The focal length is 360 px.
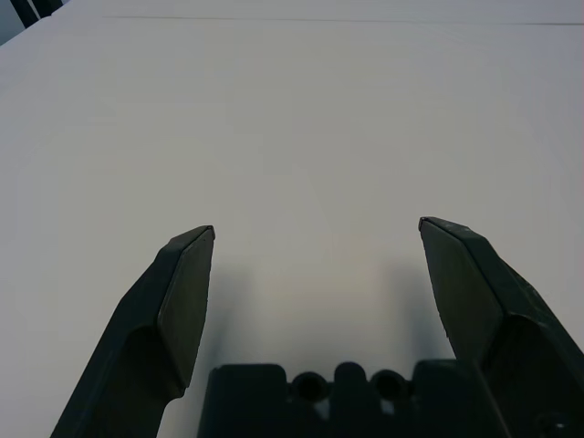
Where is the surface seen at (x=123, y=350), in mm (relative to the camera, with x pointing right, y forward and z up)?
(-34, 71, -26)

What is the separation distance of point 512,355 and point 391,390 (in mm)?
32

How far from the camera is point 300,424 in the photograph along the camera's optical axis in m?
0.056

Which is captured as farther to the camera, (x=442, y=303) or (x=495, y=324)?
(x=442, y=303)

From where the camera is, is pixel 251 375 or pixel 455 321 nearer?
pixel 251 375

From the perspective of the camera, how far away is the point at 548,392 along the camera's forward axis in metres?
0.067

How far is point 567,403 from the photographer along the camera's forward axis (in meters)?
0.063

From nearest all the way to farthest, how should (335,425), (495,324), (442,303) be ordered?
(335,425)
(495,324)
(442,303)

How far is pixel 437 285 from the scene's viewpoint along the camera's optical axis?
0.367 ft

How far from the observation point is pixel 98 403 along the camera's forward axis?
61 millimetres

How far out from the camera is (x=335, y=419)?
5.7 centimetres

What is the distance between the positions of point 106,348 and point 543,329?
3.39 inches

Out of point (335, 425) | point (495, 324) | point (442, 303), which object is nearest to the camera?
point (335, 425)

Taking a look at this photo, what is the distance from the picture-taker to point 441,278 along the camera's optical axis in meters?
0.109

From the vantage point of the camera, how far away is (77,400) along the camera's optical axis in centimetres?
6.2

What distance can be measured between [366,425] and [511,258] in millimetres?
150

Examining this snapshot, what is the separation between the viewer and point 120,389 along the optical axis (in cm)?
6.9

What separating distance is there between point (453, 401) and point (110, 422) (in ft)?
0.197

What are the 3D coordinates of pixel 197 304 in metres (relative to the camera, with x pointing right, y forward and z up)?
(-0.028, 0.104, -0.024)

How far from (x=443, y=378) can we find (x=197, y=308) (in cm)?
6.9

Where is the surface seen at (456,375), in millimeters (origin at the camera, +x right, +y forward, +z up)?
(29, 62, -27)

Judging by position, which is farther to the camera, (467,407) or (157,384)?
(157,384)
